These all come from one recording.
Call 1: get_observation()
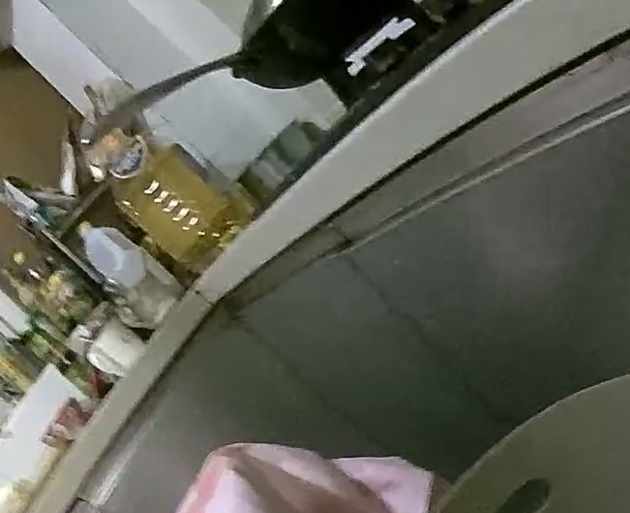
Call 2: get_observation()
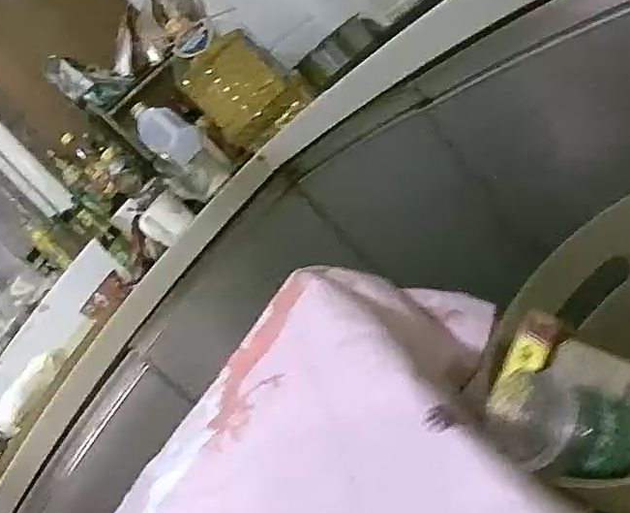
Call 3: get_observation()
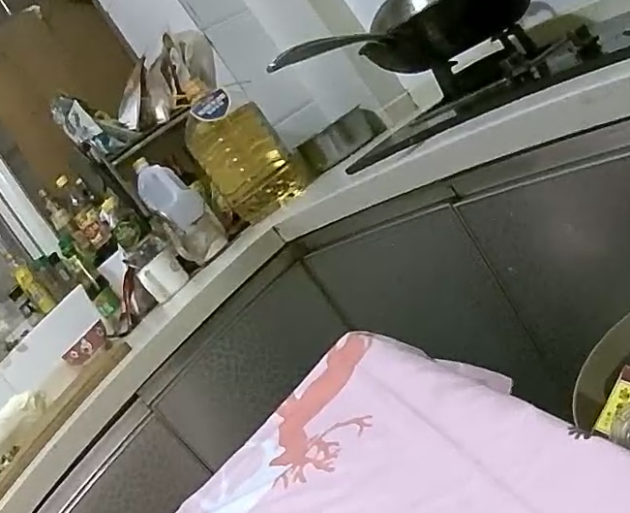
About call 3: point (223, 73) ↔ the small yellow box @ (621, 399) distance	48.6 inches.
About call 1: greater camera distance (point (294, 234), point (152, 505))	Point (152, 505).
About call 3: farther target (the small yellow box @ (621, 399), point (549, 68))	Point (549, 68).
